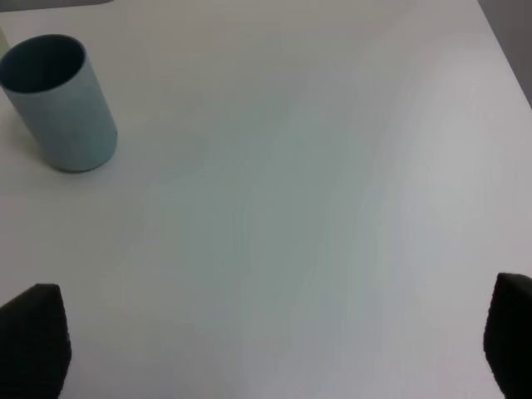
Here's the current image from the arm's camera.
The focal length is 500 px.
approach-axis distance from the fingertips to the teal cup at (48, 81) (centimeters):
33.6
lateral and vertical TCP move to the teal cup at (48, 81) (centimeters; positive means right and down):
(-18.6, -0.6)
